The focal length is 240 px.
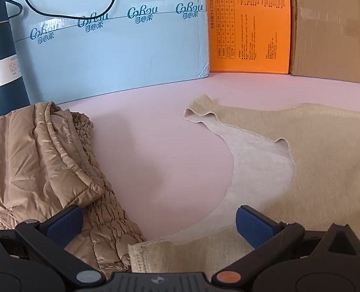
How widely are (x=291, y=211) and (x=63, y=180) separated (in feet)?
0.581

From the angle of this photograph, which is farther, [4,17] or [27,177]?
[4,17]

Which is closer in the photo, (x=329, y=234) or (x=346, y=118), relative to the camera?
(x=329, y=234)

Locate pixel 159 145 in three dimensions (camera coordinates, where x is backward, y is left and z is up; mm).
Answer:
(-270, 23, 1)

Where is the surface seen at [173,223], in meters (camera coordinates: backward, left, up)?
(-0.173, 0.005, -0.058)

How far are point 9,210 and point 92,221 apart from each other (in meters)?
0.062

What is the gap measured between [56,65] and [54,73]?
0.054ft

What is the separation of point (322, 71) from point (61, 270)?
0.629 m

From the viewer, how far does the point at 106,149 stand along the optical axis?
266 millimetres

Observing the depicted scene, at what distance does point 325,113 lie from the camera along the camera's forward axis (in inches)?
12.36

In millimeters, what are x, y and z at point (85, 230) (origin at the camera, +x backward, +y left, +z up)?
(-141, 61, -56)

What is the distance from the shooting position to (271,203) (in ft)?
0.602

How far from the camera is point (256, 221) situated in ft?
0.372

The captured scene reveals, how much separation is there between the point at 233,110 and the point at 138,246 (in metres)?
0.258

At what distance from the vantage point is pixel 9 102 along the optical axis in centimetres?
30.3

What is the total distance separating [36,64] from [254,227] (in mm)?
430

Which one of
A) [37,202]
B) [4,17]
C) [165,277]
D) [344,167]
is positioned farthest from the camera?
[4,17]

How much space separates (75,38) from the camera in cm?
36.2

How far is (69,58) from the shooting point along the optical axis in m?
0.377

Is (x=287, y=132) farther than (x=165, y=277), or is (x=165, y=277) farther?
(x=287, y=132)

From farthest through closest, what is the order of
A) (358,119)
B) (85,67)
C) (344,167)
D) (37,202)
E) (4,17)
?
(85,67) → (358,119) → (4,17) → (344,167) → (37,202)

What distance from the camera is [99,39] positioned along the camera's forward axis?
37.9 centimetres

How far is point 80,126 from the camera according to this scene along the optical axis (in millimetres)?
265
